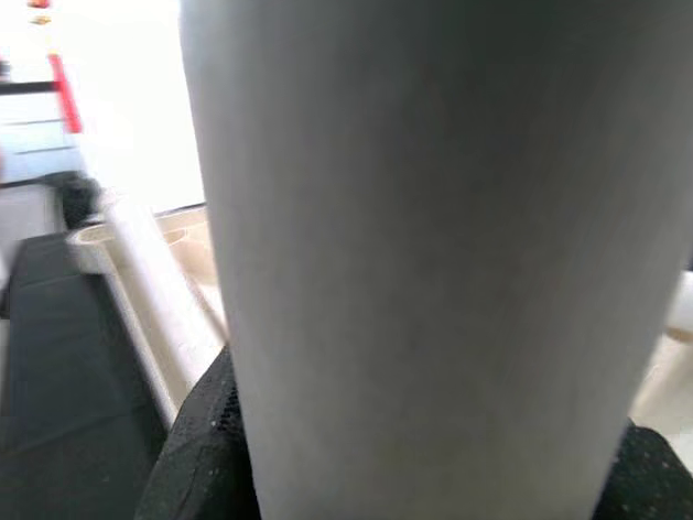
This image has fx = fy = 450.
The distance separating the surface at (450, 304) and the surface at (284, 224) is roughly 1.9 cm.
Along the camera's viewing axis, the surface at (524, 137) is 3.8 cm out.
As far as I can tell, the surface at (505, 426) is 5.2 cm from the camera.
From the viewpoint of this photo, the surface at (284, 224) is 4.6 cm away.
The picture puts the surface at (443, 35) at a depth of 3.6 cm.
